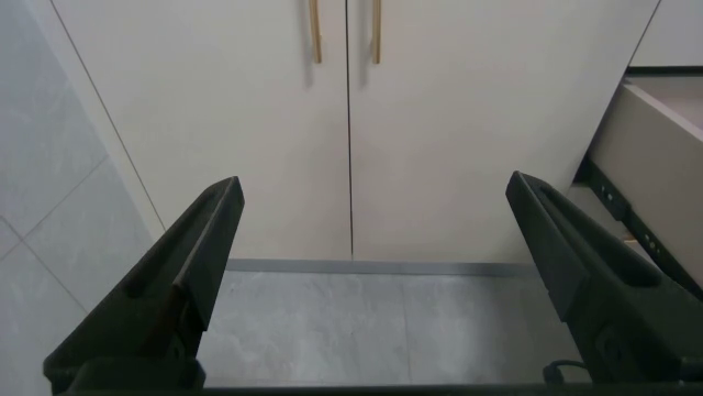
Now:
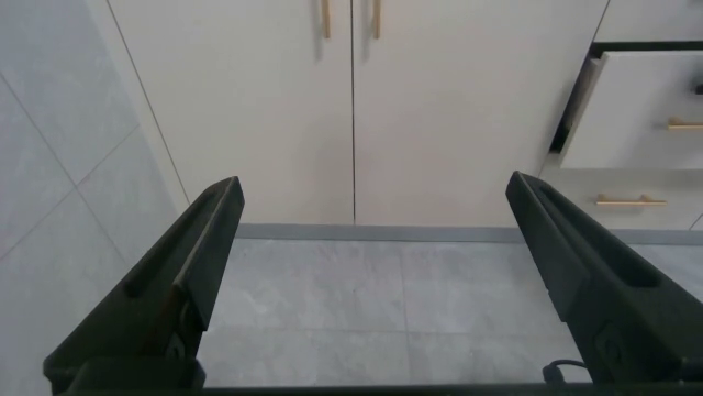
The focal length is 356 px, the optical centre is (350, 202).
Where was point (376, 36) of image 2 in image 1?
[375, 61]
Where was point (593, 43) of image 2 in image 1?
[629, 67]
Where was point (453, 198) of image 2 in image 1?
[461, 233]
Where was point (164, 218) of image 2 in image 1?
[139, 256]
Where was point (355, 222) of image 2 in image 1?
[352, 258]
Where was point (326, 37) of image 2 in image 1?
[318, 62]
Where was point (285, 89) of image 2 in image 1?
[271, 118]
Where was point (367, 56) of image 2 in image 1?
[365, 82]
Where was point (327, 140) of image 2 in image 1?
[321, 172]
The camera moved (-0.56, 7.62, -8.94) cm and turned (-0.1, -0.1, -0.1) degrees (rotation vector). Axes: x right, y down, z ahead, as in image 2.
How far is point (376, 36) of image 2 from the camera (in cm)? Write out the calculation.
Same point in image 1: (375, 61)
Lens distortion: small
With the camera's turn undone = (375, 61) rotated by (0.1, 0.1, 0.1) degrees = (376, 60)
Disparity in y = 60 − 36 = 24 px
Pixels from centre = 60 − 202 = -142 px
Depth = (focal length × move down − pixels from centre × move ahead) / disparity = (356 × 7.62 − (-142) × (-8.94)) / 24 = (2712.72 − 1269.48) / 24 = 1443.24 / 24 = 60.1 cm
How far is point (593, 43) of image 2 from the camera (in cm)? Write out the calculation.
Same point in image 1: (629, 67)
Lens distortion: small
With the camera's turn undone = (629, 67) rotated by (0.1, 0.1, 0.1) degrees = (630, 67)
Disparity in x = 630 − 593 = 37 px
Pixels from centre = 630 − 350 = 280 px
Depth = (focal length × move right − pixels from centre × move ahead) / disparity = (356 × (-0.56) − 280 × (-8.94)) / 37 = (-199.36 − (-2503.2)) / 37 = 2303.84 / 37 = 62.3 cm
